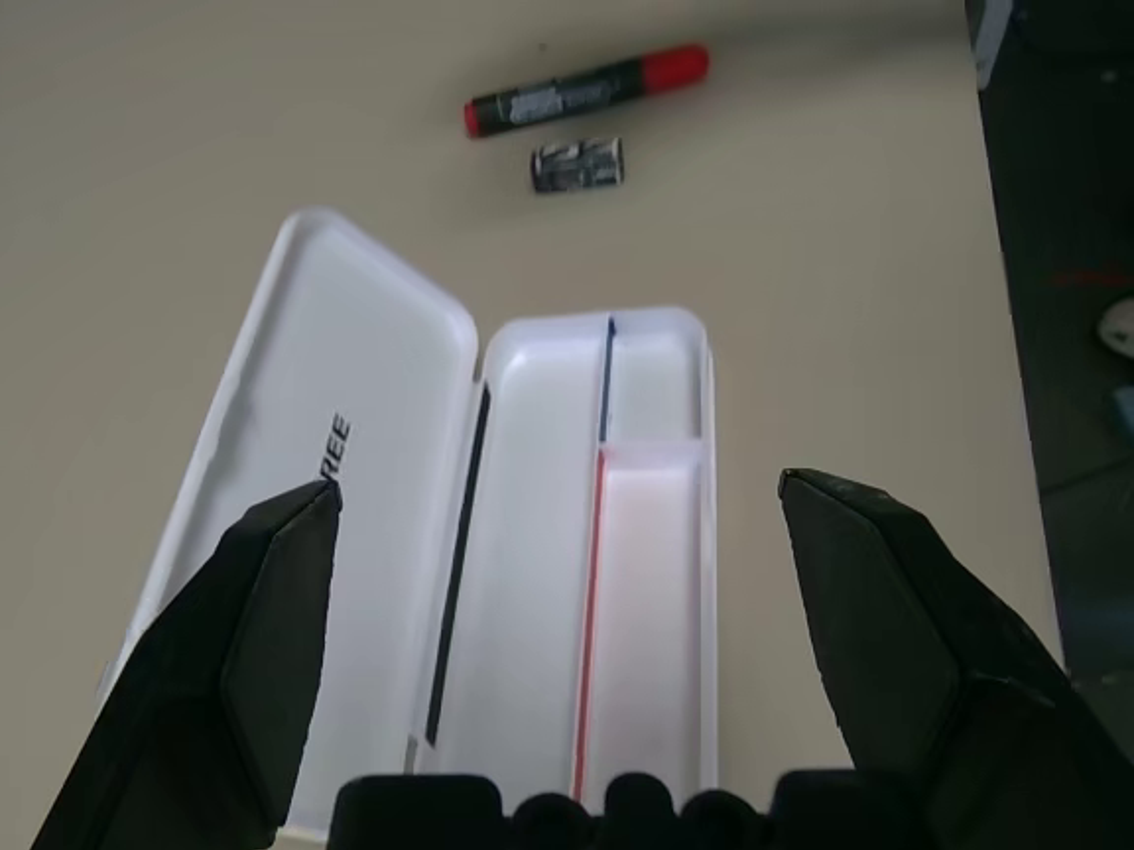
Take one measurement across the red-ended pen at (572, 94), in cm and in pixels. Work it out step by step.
Physical span ≈ 12.6 cm
Opposite edges: (464, 122), (707, 60)
Span in pixels = √((707 - 464)² + (122 - 60)²) = 251 px
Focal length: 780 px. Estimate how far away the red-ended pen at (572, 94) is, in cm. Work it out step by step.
Distance from the camera = focal length · physical span / span in pixels = 780 · 12.6 / 251 = 39.2 cm
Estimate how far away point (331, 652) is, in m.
0.23
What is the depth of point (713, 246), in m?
0.33
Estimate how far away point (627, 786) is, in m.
0.06
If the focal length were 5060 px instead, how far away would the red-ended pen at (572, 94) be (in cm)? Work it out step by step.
Distance from the camera = focal length · physical span / span in pixels = 5060 · 12.6 / 251 = 254.0 cm
